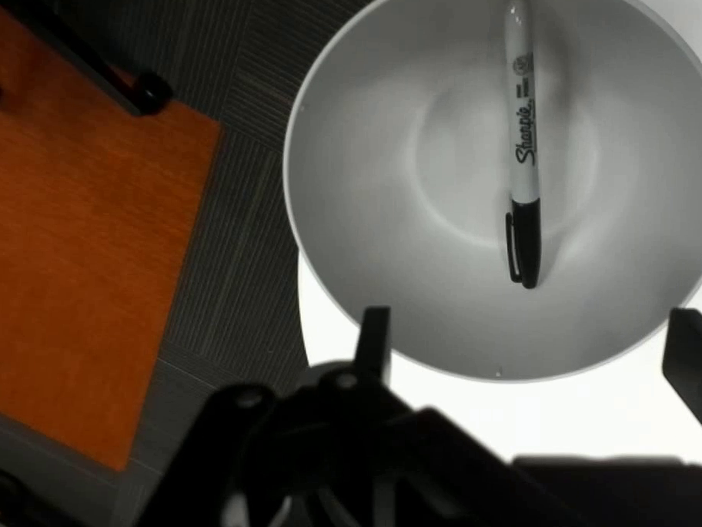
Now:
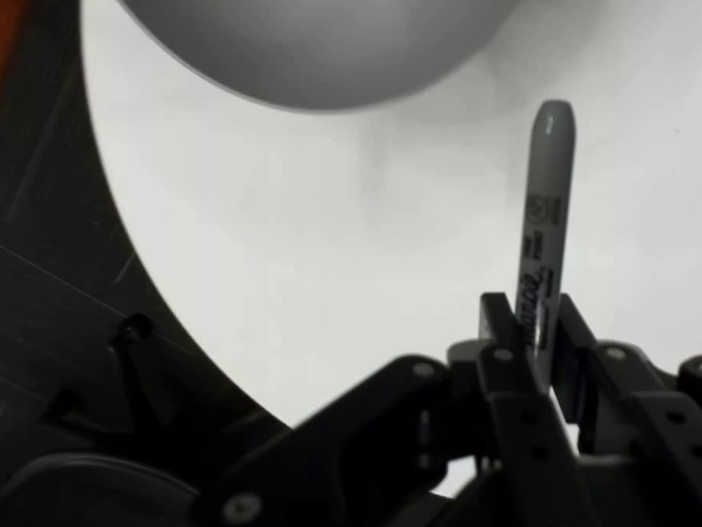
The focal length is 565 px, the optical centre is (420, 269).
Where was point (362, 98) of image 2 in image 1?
[557, 365]
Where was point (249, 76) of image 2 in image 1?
[455, 355]
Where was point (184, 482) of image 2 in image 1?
out of view
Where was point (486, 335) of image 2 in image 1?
on the gripper
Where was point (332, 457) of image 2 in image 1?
on the gripper
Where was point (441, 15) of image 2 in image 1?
[619, 272]
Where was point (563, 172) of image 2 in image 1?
moved
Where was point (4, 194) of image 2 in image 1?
[197, 335]
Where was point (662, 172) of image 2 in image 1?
out of view
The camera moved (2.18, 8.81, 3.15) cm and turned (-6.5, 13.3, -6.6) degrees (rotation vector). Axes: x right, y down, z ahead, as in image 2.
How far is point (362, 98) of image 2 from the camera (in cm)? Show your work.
In image 1: (557, 365)
Lens distortion: small
Corrected for the turn = (557, 365) rotated by (6.5, -13.3, 6.6) degrees = (415, 305)
Shift in y = 305 - 98 = 207 px
Pixels from centre = 305 - 269 = 36 px
Depth = (focal length · move down - pixels from centre · move ahead) / shift = (565 · 8.81 - 36 · 3.15) / 207 = (4977.65 - 113.4) / 207 = 4864.25 / 207 = 23.5 cm
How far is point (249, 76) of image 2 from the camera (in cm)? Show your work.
In image 1: (455, 355)
Lens distortion: small
Corrected for the turn = (455, 355) rotated by (6.5, -13.3, 6.6) degrees = (317, 287)
Shift in y = 287 - 76 = 211 px
Pixels from centre = 287 - 269 = 18 px
Depth = (focal length · move down - pixels from centre · move ahead) / shift = (565 · 8.81 - 18 · 3.15) / 211 = (4977.65 - 56.7) / 211 = 4920.95 / 211 = 23.3 cm
